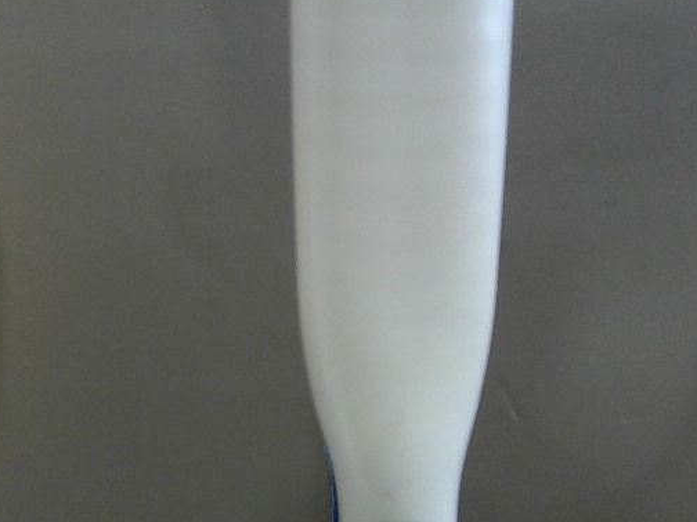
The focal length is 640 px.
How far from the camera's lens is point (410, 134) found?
0.11 metres

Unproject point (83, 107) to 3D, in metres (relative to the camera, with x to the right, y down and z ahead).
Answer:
(-0.117, -0.068, 0.280)

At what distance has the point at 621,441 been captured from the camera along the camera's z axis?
269 millimetres

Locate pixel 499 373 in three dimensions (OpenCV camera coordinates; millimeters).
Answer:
(64, 48, 272)

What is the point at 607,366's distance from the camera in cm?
26.6

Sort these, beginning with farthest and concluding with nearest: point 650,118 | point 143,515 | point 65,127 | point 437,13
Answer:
1. point 143,515
2. point 65,127
3. point 650,118
4. point 437,13

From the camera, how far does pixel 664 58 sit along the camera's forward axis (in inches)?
9.68

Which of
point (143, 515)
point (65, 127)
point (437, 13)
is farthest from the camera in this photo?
point (143, 515)

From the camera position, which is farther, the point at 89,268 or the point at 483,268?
the point at 89,268

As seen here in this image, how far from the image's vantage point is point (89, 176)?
285 millimetres

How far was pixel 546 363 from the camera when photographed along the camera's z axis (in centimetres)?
26.9

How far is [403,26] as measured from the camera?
0.361 feet

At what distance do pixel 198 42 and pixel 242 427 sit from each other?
0.17m

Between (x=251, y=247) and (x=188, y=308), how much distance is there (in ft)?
0.13

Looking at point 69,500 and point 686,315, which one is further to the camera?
point 69,500

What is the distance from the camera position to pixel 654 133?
0.25 meters

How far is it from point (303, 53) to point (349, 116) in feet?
0.05

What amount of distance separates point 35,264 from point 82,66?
93 mm

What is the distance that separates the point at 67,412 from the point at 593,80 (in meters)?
0.28

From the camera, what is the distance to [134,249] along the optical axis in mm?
287

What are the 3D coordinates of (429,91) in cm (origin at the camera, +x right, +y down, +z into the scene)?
(1.4, -2.9, 11.1)

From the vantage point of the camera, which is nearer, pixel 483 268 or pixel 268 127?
pixel 483 268
